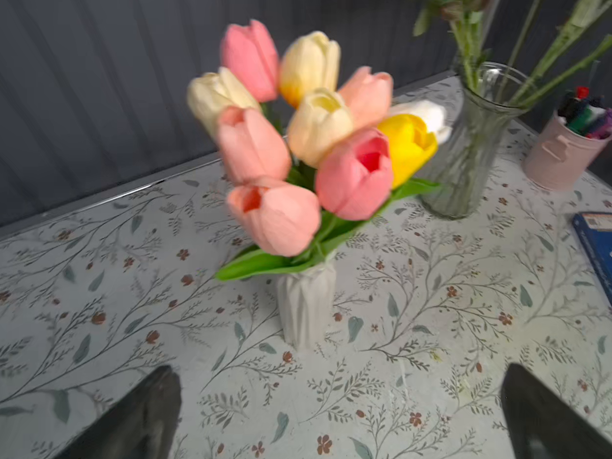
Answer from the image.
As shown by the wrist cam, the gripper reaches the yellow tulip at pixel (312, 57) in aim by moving up.
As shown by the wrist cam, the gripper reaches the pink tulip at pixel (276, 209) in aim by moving up.
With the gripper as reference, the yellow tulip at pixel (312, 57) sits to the left.
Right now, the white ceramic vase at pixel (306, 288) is 19.9 cm from the gripper tips.
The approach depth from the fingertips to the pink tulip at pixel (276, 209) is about 6.1 cm.
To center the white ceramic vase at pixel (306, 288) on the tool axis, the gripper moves 2.7 cm left and 11.3 cm down.
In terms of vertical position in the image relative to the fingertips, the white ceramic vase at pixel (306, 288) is further up.
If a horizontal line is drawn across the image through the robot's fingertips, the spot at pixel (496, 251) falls above it.
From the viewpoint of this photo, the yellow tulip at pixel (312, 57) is 18.4 cm away.
